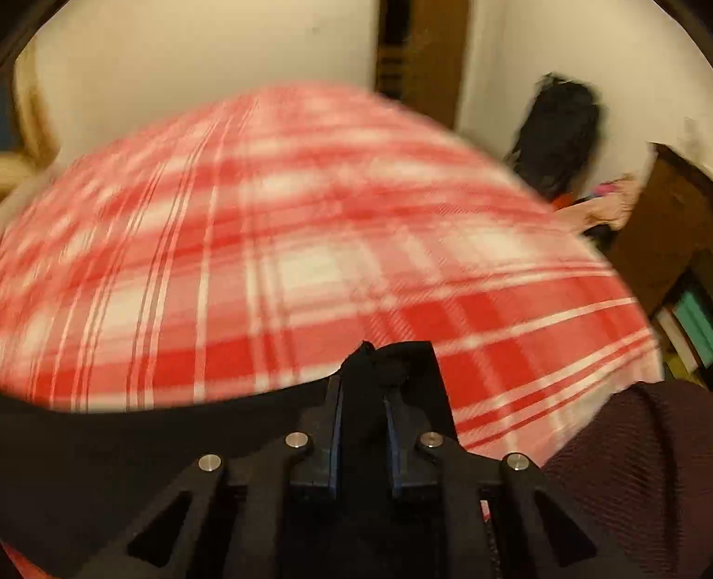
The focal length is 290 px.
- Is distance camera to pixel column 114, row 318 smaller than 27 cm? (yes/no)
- Yes.
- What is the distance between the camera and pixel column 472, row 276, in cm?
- Approximately 19.8 cm.
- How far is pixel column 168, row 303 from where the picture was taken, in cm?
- Approximately 17.6 cm.
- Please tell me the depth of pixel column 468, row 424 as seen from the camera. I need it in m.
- Approximately 0.127 m.
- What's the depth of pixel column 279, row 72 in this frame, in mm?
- Approximately 1306 mm.
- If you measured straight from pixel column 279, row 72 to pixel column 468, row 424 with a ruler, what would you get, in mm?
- Approximately 1891 mm.
